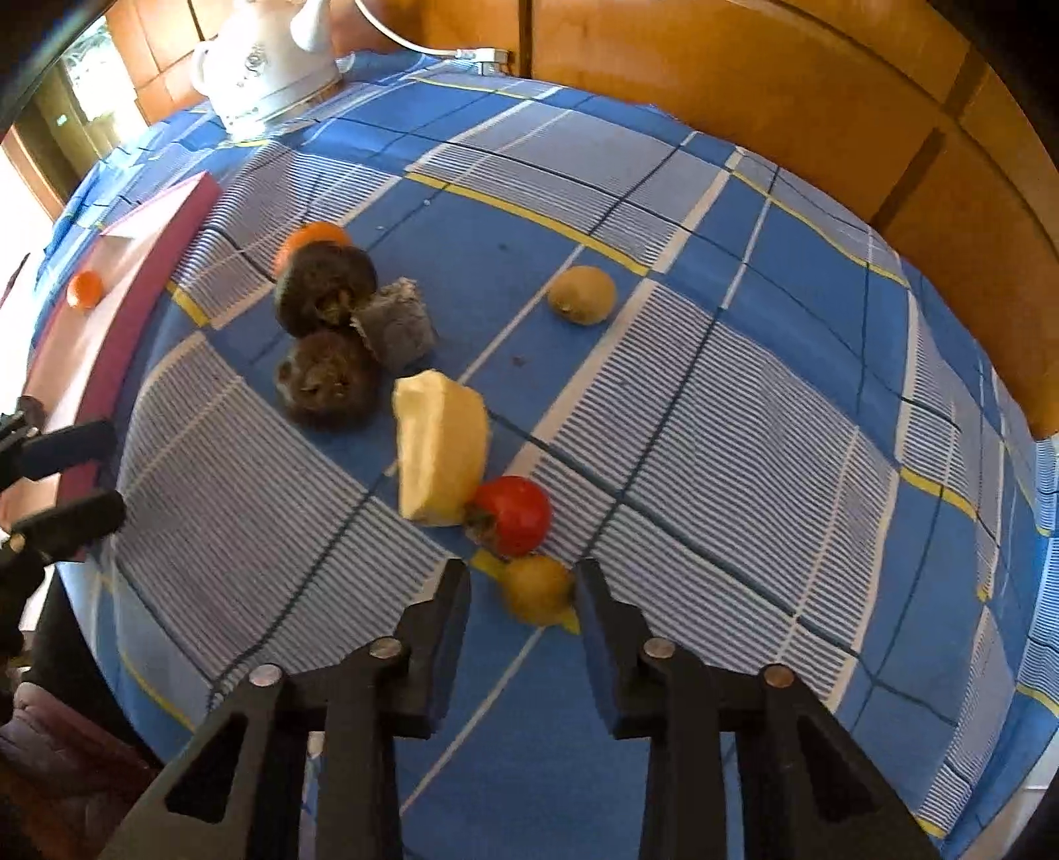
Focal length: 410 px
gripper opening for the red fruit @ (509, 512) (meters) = 0.025
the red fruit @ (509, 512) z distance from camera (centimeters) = 12.1
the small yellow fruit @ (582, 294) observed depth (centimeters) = 15.6
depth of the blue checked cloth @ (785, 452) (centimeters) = 15.4
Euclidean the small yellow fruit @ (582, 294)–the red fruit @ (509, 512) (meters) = 0.095
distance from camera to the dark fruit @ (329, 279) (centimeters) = 13.7
